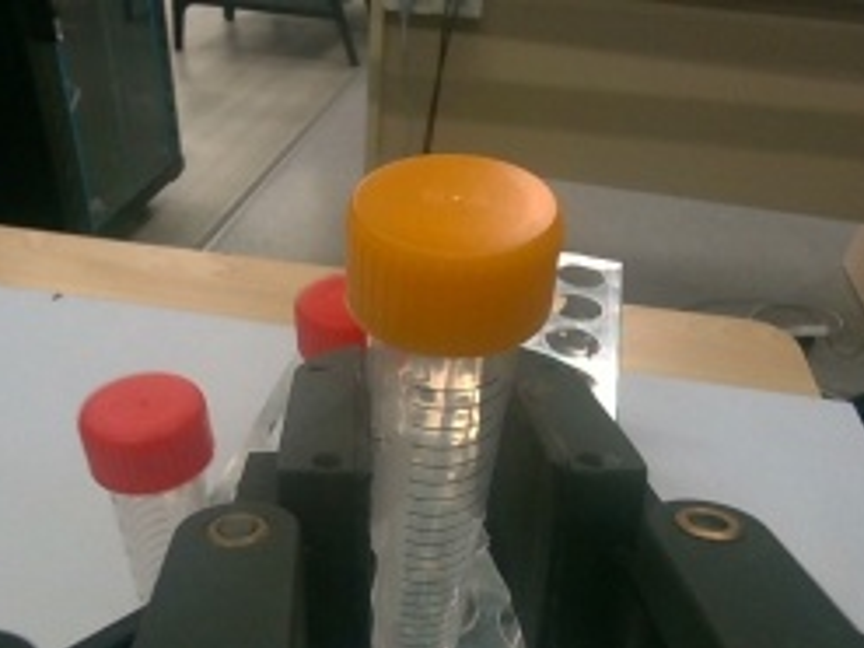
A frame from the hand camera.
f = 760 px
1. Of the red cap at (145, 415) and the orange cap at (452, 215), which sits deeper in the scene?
the red cap
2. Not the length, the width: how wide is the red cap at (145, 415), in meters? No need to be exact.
0.02 m
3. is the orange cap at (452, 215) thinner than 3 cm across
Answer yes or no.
yes
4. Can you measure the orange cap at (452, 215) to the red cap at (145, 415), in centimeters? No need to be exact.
7 cm
